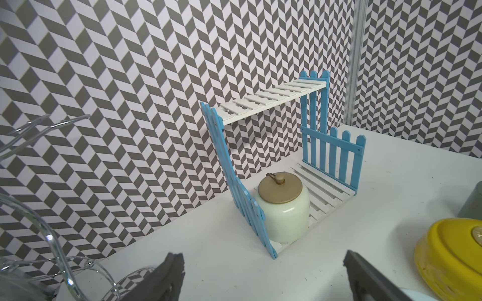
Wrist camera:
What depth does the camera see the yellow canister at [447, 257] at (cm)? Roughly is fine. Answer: 25 cm
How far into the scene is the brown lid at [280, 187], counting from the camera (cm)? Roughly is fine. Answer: 37 cm
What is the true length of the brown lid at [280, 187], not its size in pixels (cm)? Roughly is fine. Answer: 10 cm
